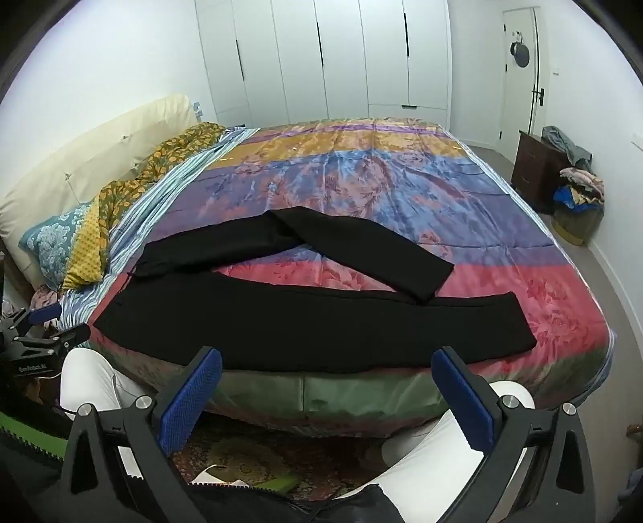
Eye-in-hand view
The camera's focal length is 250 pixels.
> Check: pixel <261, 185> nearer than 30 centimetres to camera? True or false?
False.
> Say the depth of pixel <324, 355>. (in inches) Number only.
13.7
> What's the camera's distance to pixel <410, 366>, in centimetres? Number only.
32.4
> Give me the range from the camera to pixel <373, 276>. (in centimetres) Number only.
47.8
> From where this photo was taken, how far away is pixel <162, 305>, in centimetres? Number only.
46.7
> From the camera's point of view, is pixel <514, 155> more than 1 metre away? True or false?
True.
